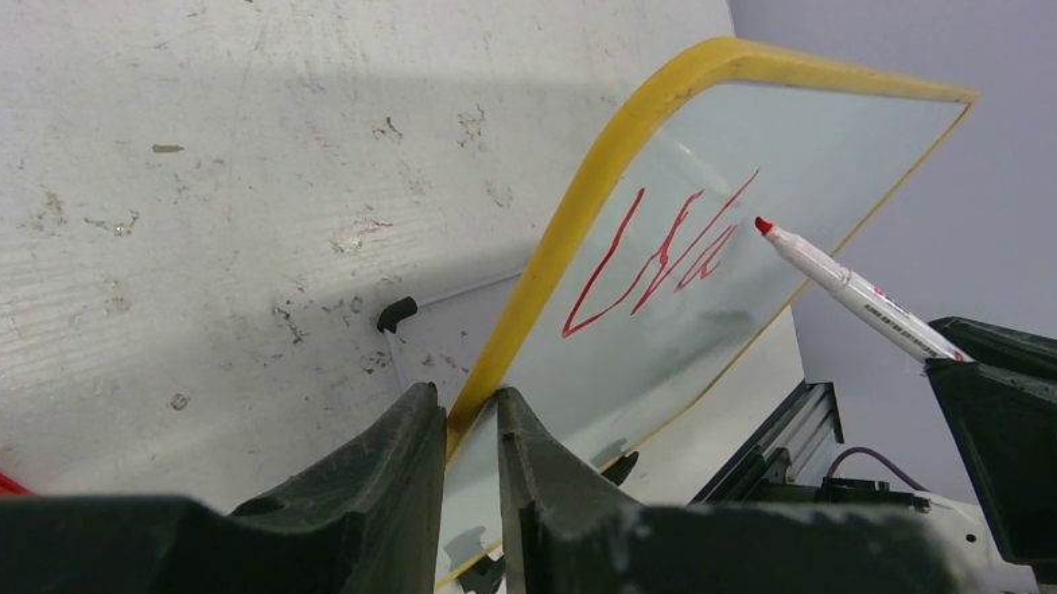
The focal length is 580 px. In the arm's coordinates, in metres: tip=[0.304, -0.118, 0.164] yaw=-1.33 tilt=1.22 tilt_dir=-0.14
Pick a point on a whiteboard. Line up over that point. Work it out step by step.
Whiteboard: pixel (785, 138)
Where the gripper would land: (466, 396)
Error right in the picture ≈ 0.062 m
Error up in the picture ≈ 0.072 m
Picture right, in the arm's axes = (cos(yaw), sin(yaw)) = (cos(-1.33), sin(-1.33)) = (0.238, -0.971)
Picture up, in the arm's axes = (-sin(yaw), cos(yaw)) = (0.971, 0.238)
Move = error right × picture right + error up × picture up = 0.062 × (0.238, -0.971) + 0.072 × (0.971, 0.238) = (0.085, -0.043) m
Goal = tip + move = (0.304, -0.118) + (0.085, -0.043) = (0.389, -0.161) m
Length of the move = √(0.085² + (-0.043)²) = 0.095 m
Lined up before the move (within 0.02 m)? 0.095 ≥ 0.02, so no
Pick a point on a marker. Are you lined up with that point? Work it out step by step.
Marker: pixel (900, 326)
Where the gripper would land: (466, 396)
Error right in the picture ≈ 0.121 m
Error up in the picture ≈ 0.025 m
Picture right, in the arm's axes = (cos(yaw), sin(yaw)) = (cos(-1.33), sin(-1.33)) = (0.238, -0.971)
Picture up, in the arm's axes = (-sin(yaw), cos(yaw)) = (0.971, 0.238)
Move = error right × picture right + error up × picture up = 0.121 × (0.238, -0.971) + 0.025 × (0.971, 0.238) = (0.053, -0.112) m
Goal = tip + move = (0.304, -0.118) + (0.053, -0.112) = (0.357, -0.230) m
Length of the move = √(0.053² + (-0.112)²) = 0.124 m
Lined up (within 0.02 m)? 0.124 ≥ 0.02, so no
